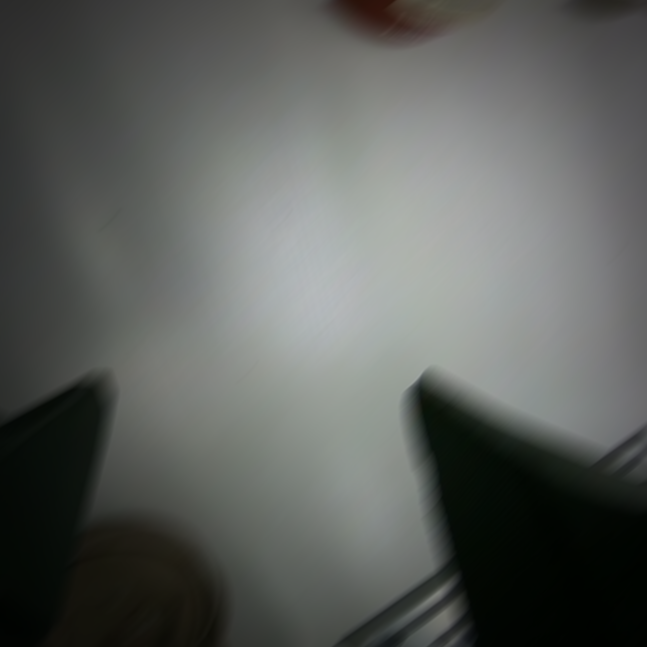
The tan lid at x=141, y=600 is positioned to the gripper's left.
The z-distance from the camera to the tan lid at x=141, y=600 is 277mm.
